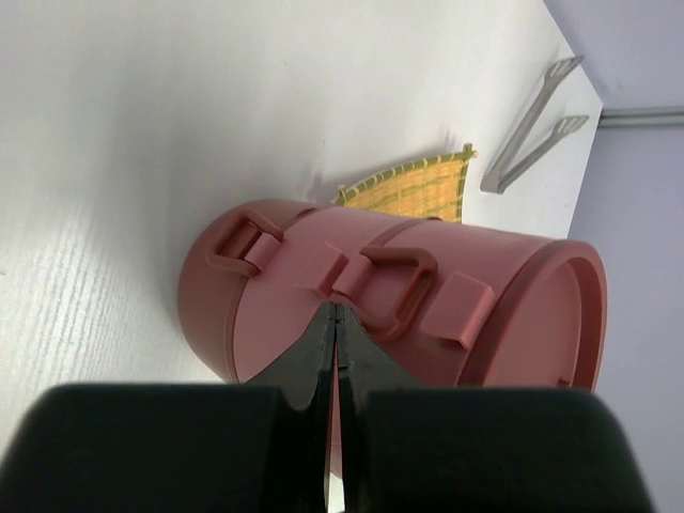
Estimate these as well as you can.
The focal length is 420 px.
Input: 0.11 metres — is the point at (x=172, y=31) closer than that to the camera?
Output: no
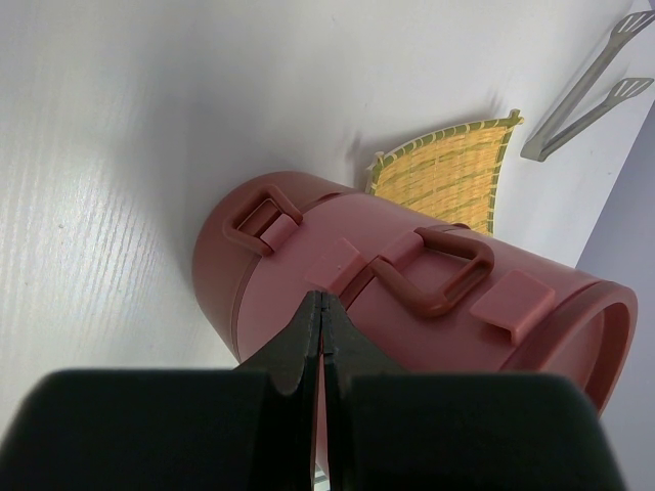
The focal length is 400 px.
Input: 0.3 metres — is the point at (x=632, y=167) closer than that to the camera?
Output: no
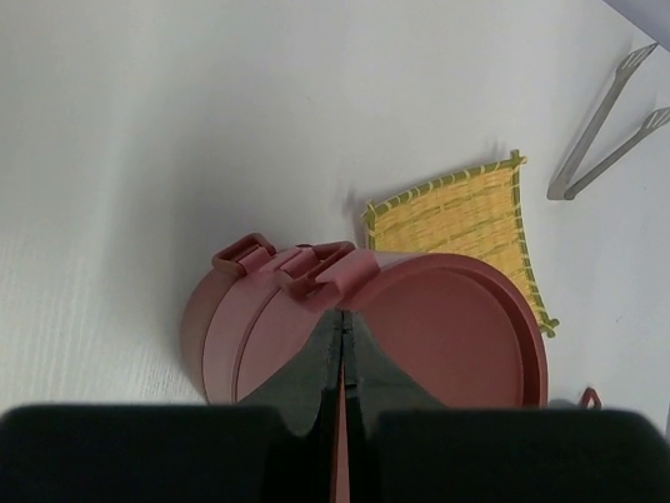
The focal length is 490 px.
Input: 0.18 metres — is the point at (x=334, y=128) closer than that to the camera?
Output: no
